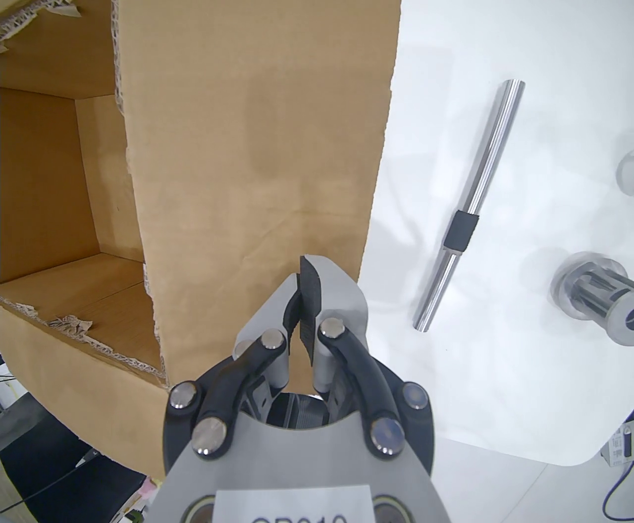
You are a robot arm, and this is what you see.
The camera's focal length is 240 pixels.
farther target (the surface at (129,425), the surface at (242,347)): the surface at (129,425)
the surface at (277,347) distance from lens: 3 in
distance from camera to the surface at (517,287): 8 in
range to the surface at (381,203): 9 in
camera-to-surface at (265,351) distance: 3 in
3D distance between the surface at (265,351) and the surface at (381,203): 8 in
